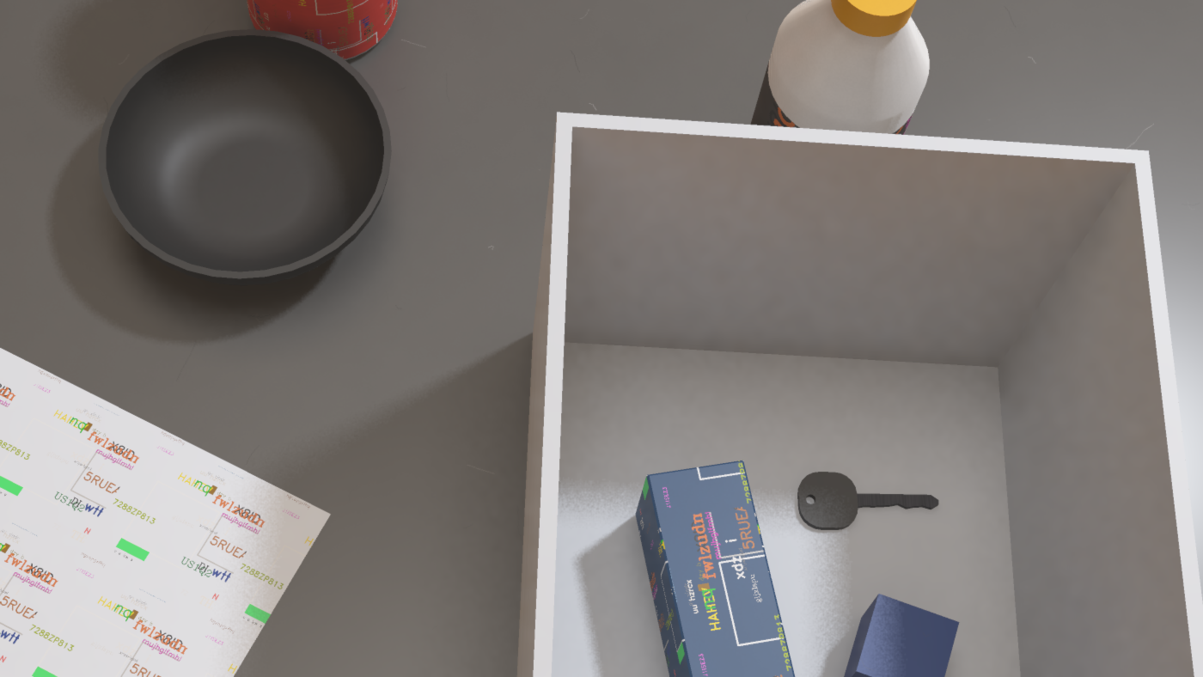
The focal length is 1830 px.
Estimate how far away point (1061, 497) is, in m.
0.670
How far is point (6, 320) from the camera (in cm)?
74.0
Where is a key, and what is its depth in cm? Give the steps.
Position in the image: (845, 501)
Opposite edges: (797, 500), (937, 500)
Size in pixels = 937 - 797 = 140 px
True size ~ 5.7 cm
Depth = focal length * true size / size in pixels = 1830 * 5.7 / 140 = 74.5 cm
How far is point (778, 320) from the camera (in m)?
0.729
